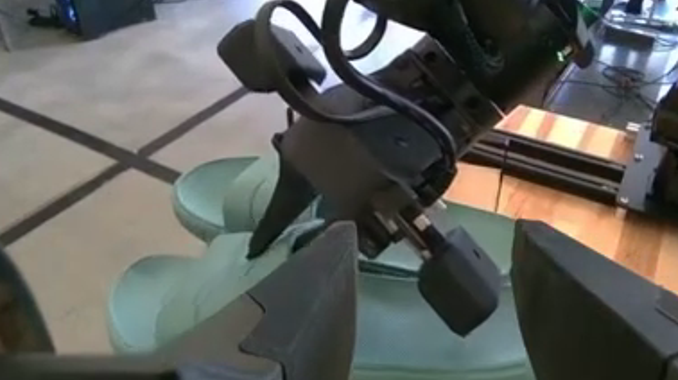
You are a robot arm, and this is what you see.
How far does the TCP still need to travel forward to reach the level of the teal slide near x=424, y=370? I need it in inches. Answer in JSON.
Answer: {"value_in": 5.7}
